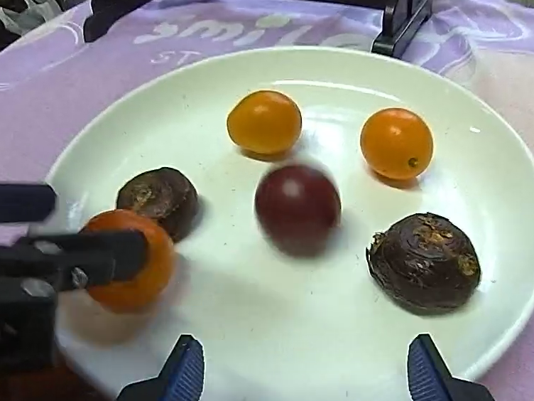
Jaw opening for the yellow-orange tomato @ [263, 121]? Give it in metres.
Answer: Close to 0.040 metres.
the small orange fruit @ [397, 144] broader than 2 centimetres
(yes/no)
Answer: yes
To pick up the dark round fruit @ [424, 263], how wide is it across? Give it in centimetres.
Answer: 4.1 centimetres wide.
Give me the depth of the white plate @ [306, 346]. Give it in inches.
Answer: It's about 6.7 inches away.
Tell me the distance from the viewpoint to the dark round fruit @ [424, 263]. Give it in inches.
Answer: Depth: 6.5 inches.
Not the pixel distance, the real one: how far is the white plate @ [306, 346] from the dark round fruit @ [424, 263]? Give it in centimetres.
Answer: 5.7 centimetres or so.
